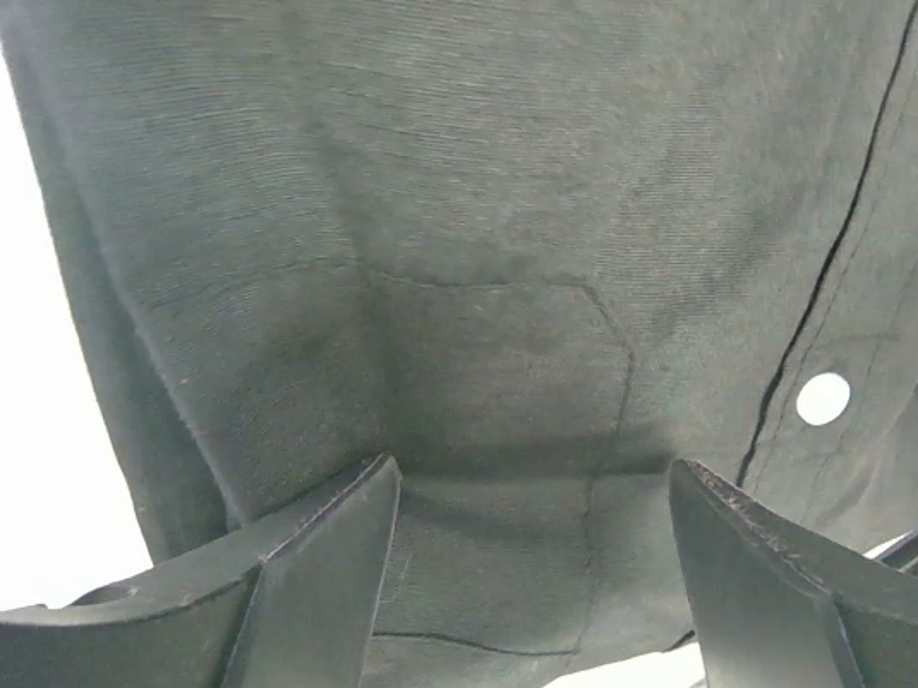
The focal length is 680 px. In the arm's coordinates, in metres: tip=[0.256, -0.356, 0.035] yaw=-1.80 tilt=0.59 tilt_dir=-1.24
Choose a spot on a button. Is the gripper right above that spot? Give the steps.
Button: pixel (822, 398)
Spot straight below the gripper: (526, 470)
Error right in the image ≈ 0.081 m
Error up in the image ≈ 0.000 m
Image right, in the arm's axes = (cos(yaw), sin(yaw)) = (cos(-1.80), sin(-1.80)) = (-0.227, -0.974)
Image up, in the arm's axes = (-sin(yaw), cos(yaw)) = (0.974, -0.227)
Move = error right × image right + error up × image up = 0.081 × (-0.227, -0.974) + 0.000 × (0.974, -0.227) = (-0.018, -0.079) m
Goal = tip + move = (0.256, -0.356) + (-0.018, -0.079) = (0.238, -0.435) m
Distance to move = √((-0.018)² + (-0.079)²) = 0.081 m
Lined up (within 0.02 m)? 0.081 ≥ 0.02, so no
